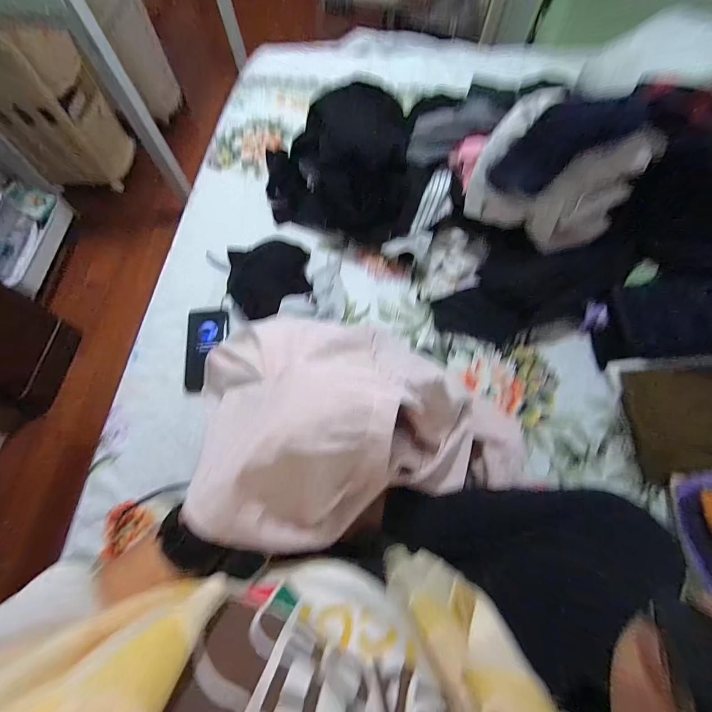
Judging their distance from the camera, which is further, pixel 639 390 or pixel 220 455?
pixel 639 390

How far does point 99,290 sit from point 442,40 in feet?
5.103

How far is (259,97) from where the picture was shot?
2.999 feet

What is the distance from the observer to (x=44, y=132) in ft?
3.848

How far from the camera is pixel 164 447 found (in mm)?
559

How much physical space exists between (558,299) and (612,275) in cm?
10.8

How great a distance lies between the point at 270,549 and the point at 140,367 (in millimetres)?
455

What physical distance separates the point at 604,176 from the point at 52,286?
1.726 metres

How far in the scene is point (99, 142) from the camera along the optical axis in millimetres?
1310

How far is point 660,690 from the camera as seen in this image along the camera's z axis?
156mm

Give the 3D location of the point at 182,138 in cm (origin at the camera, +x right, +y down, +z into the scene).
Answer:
(-94.7, -118.6, 178.5)

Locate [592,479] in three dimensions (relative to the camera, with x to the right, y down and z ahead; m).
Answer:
(0.396, 0.208, 0.549)

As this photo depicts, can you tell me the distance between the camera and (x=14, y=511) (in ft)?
3.500

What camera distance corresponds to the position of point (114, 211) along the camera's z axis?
1401 millimetres

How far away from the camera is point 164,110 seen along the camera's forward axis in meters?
1.548

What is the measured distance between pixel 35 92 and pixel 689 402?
77.40 inches

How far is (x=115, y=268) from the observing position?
1.413 meters

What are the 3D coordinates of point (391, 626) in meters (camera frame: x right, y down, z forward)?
(0.028, 0.215, 0.260)

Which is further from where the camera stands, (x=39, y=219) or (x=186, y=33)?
(x=186, y=33)

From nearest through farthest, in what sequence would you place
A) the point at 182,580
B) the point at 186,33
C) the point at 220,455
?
the point at 182,580 → the point at 220,455 → the point at 186,33

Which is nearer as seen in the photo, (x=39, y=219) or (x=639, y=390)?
(x=639, y=390)

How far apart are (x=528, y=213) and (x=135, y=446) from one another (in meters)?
0.799

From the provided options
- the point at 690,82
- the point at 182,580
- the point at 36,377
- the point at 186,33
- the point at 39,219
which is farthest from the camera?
the point at 186,33
